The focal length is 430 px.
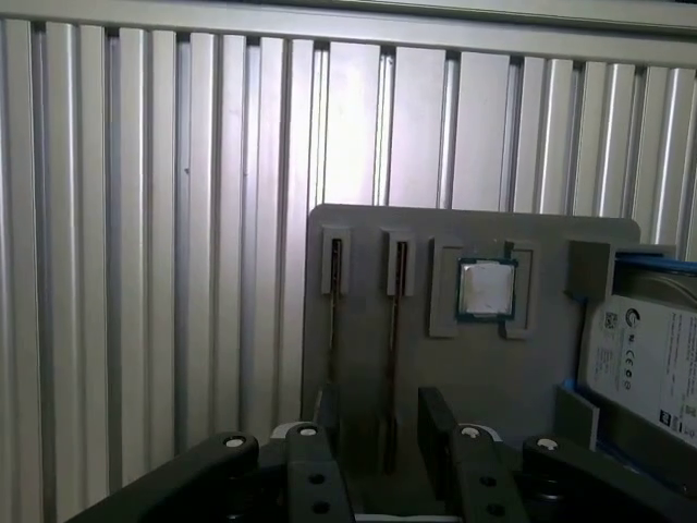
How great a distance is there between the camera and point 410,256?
238mm

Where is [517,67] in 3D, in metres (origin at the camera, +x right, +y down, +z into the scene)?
(0.102, -0.121, 0.258)

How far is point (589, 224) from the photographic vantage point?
262 millimetres

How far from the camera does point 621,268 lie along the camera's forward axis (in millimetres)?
232

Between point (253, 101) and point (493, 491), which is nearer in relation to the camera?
point (493, 491)

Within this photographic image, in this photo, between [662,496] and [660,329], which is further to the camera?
[660,329]

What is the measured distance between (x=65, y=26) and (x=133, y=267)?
14.0 centimetres

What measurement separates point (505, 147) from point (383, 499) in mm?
232

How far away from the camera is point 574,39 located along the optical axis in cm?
25.6

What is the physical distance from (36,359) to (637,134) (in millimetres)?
394

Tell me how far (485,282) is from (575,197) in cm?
8.3

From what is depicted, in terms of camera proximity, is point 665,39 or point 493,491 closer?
point 493,491

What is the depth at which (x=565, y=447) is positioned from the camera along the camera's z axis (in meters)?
0.106

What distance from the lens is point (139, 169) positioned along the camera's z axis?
25.0 centimetres

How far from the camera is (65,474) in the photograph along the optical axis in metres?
0.265

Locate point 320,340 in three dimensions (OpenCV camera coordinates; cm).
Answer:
(-1.7, 4.4, 25.7)

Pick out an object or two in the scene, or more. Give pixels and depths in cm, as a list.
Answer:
- gray holder plate [359, 224]: 25.1 cm
- square silver chip [485, 289]: 24.9 cm
- ram [398, 326]: 25.8 cm
- hard drive [643, 360]: 21.5 cm

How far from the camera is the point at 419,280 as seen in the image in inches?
10.06
